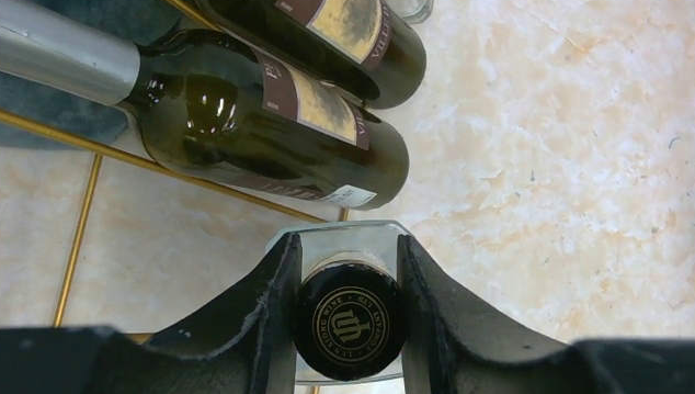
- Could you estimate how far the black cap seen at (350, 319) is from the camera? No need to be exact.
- Approx. 11 centimetres
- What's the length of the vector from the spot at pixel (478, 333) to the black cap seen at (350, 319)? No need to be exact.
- Approx. 4 centimetres
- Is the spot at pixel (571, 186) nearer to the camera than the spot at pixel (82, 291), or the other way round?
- The spot at pixel (82, 291)
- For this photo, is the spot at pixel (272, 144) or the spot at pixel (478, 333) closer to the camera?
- The spot at pixel (478, 333)
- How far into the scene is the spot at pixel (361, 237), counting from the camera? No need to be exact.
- Approx. 14 centimetres
